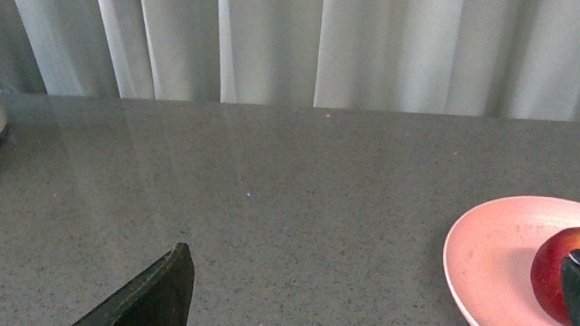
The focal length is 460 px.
Right now, the plate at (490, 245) is 38.6cm from the gripper tips.
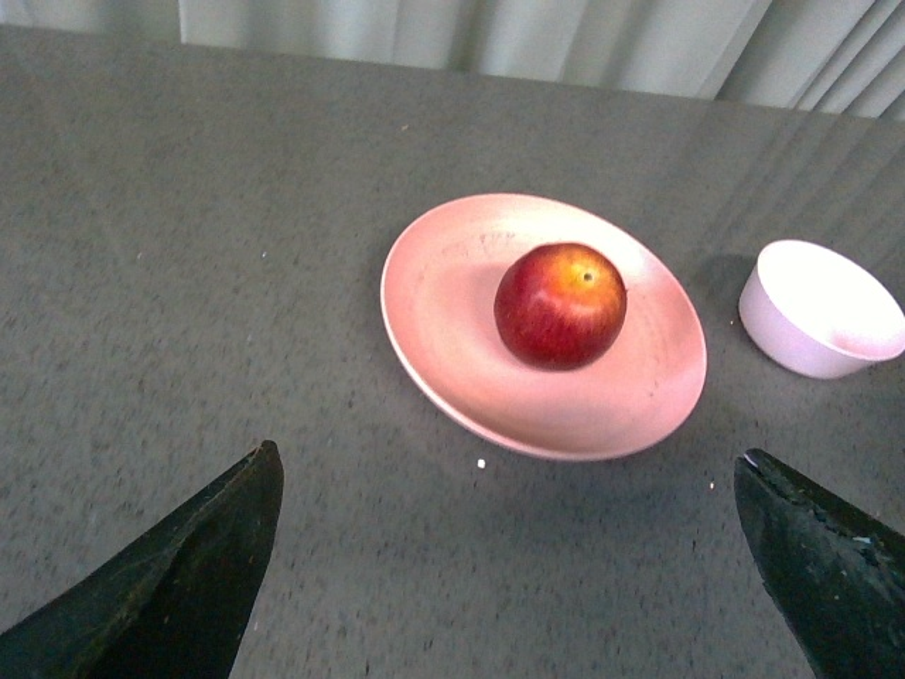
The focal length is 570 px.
Right now, the apple is 23.2cm from the gripper tips.
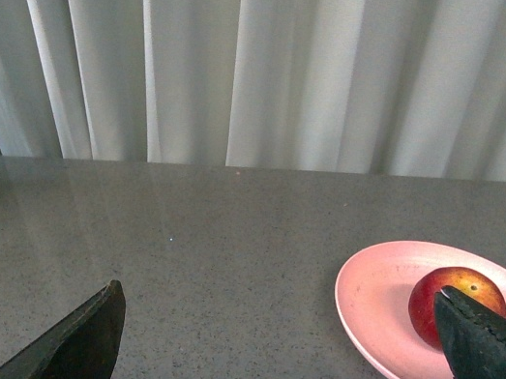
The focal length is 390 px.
Right now, the apple is 32.2cm from the gripper tips.
